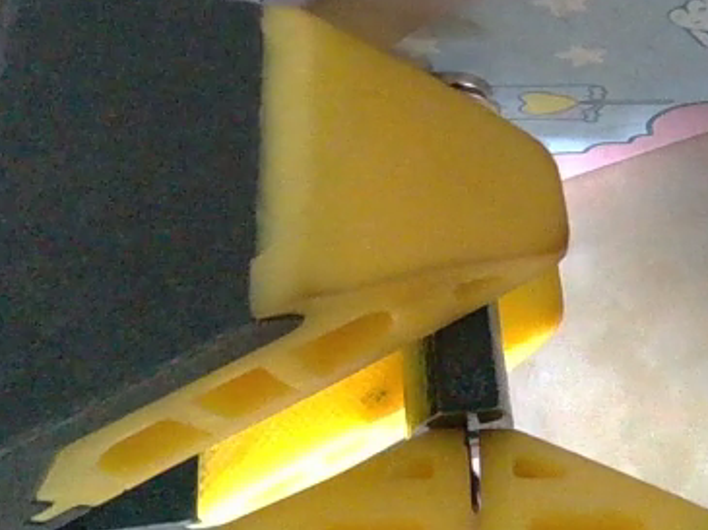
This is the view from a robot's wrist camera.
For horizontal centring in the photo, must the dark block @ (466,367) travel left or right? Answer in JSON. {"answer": "left"}
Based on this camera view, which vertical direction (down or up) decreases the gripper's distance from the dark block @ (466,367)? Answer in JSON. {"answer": "up"}
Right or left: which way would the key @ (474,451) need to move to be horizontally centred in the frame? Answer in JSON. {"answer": "left"}
